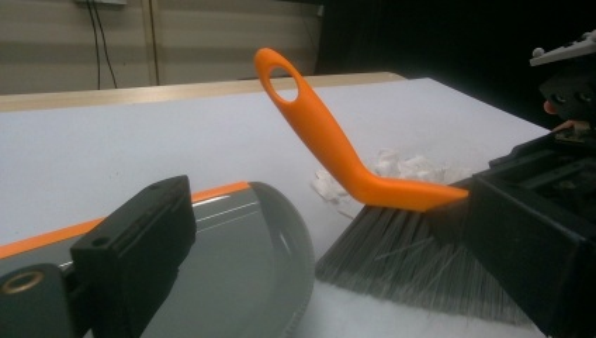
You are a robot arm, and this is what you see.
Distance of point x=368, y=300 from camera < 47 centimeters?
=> yes
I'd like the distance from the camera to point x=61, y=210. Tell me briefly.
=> 21.7 centimeters, roughly.
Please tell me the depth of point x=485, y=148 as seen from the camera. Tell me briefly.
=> 42.4 centimeters, roughly.
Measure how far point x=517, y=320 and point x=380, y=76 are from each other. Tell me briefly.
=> Around 57.9 centimeters.
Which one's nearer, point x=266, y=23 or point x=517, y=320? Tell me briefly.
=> Point x=517, y=320, by the look of it.
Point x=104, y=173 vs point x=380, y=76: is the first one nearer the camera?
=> yes
